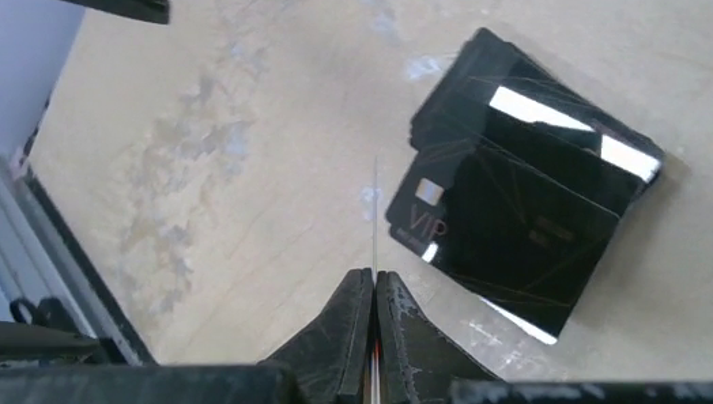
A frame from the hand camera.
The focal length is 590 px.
From the viewpoint of this photo, point (37, 131) is 56cm away.
Point (385, 158) is at a depth of 29cm.
The distance between the camera and point (97, 250) comes out to 45cm.
